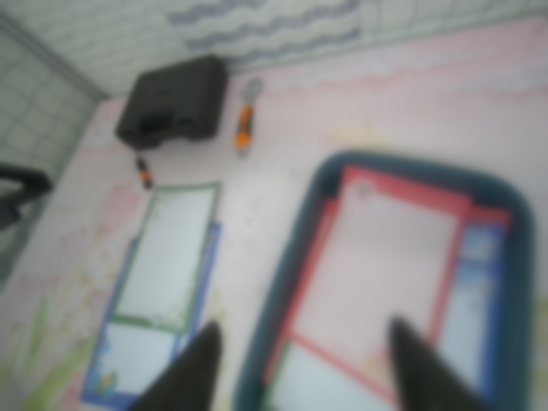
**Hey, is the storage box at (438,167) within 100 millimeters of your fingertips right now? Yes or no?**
no

